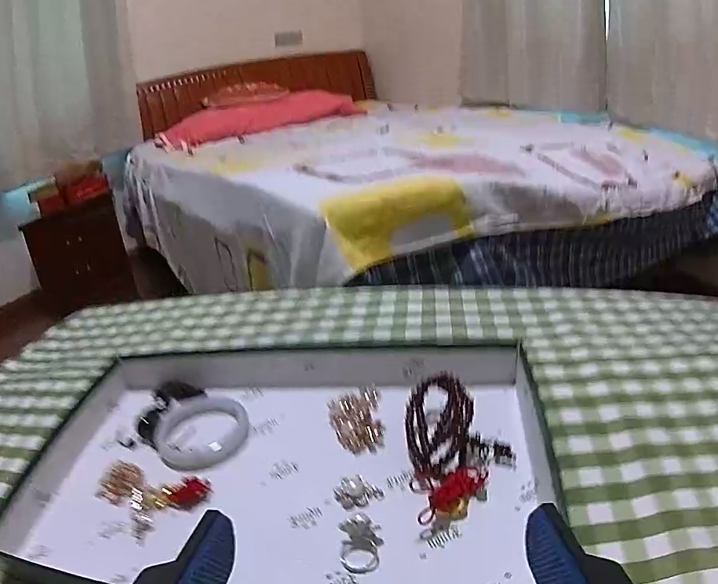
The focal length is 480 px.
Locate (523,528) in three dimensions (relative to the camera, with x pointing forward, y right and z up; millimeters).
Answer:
(219, 86, -121)

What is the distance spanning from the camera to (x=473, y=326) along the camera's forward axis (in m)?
0.453

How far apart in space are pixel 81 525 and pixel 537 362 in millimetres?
361

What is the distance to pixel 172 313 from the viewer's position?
571 millimetres

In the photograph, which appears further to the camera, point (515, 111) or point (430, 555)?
point (515, 111)

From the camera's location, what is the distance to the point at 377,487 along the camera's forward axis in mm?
259

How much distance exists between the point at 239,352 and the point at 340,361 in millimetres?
79

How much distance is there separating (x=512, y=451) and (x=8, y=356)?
2133 mm

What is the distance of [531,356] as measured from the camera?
1.246 ft

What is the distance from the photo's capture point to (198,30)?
226.5 cm

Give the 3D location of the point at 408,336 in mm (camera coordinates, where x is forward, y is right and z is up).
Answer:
(447, 46, -41)

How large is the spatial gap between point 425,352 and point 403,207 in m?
0.324

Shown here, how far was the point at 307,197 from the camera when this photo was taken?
0.634m

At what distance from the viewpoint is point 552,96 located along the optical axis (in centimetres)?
170.2

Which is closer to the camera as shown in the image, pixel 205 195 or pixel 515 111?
pixel 205 195

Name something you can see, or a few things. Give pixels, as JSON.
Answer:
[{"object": "ring", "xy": [359, 558]}]

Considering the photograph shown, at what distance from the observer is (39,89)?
5.969 feet

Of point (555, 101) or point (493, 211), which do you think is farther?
point (555, 101)
